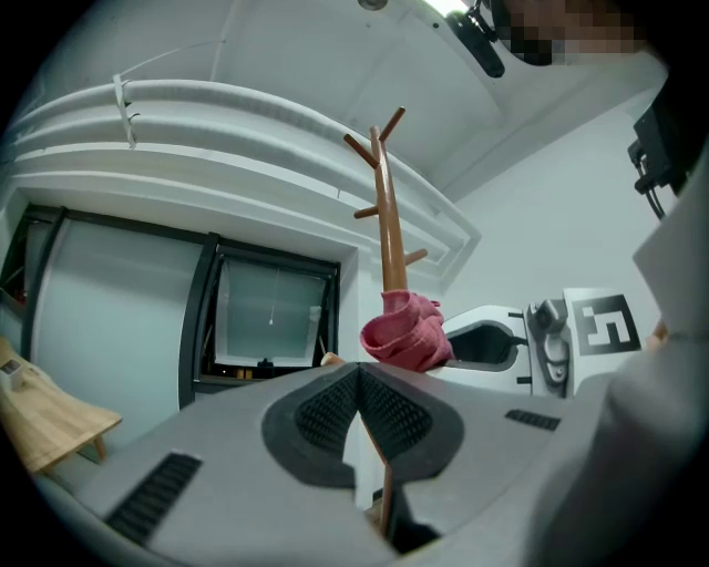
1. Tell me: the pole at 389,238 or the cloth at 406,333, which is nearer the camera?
the cloth
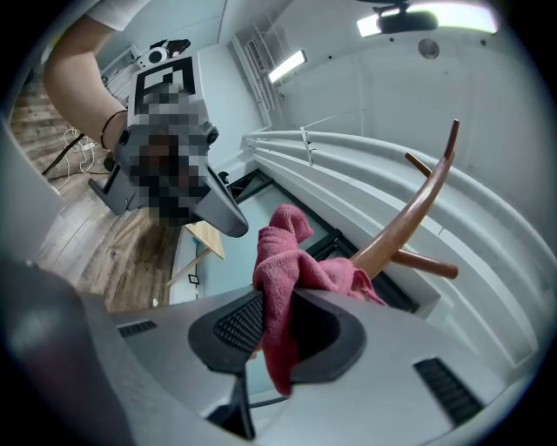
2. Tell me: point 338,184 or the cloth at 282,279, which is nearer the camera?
the cloth at 282,279
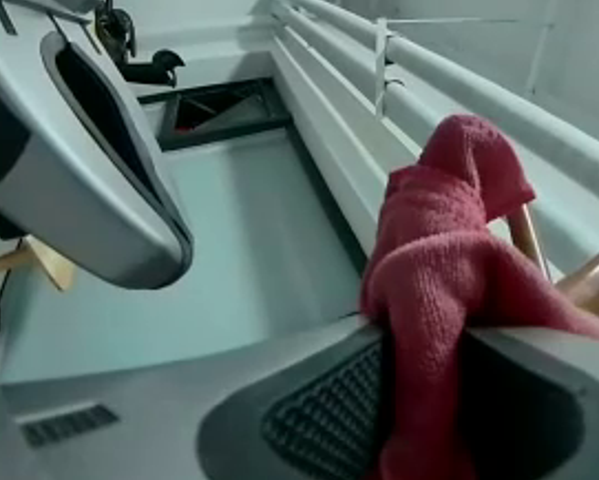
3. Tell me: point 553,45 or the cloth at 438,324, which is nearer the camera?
the cloth at 438,324
